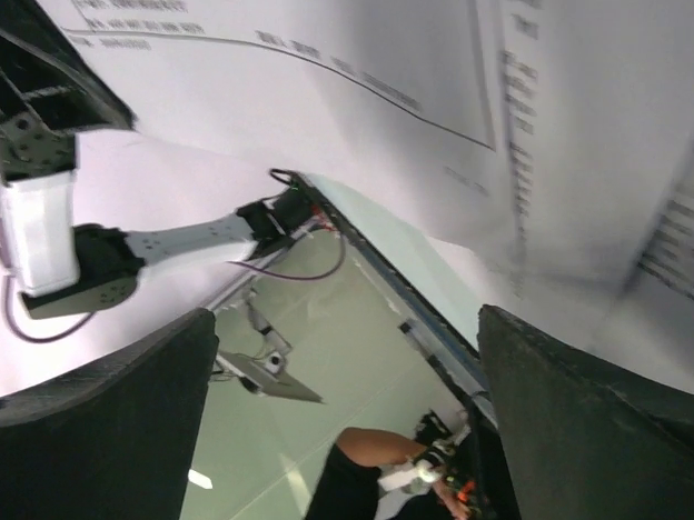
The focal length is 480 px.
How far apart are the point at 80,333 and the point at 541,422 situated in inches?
47.22

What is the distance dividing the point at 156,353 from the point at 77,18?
0.17 metres

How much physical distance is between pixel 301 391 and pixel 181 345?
1.22m

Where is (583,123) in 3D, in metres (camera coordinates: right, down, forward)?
(0.037, -0.021, 0.074)

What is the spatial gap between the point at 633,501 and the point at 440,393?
1380 mm

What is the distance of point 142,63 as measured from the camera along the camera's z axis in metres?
0.19

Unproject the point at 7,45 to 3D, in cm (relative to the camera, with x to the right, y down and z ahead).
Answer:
(-17.4, -11.0, 24.3)

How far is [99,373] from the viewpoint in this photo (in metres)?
0.09

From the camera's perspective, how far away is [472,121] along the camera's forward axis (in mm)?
102

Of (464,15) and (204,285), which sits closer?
(464,15)

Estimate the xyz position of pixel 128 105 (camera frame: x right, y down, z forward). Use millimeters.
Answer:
(-103, -73, 225)

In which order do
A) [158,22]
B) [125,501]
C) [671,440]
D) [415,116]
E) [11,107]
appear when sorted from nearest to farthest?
[671,440] < [125,501] < [415,116] < [158,22] < [11,107]

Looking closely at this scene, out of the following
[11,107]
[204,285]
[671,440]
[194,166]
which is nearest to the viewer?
[671,440]

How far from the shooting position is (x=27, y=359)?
3.514 feet

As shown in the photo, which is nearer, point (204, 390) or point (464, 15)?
point (464, 15)

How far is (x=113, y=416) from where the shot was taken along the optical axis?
0.08 meters

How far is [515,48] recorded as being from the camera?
7.4 centimetres

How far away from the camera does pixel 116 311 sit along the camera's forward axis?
1.10 m

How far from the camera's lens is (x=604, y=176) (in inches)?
3.09

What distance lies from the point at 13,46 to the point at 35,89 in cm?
2.2

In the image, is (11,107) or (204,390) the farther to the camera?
(11,107)

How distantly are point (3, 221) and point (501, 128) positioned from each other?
475 mm

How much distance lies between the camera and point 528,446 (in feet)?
0.36
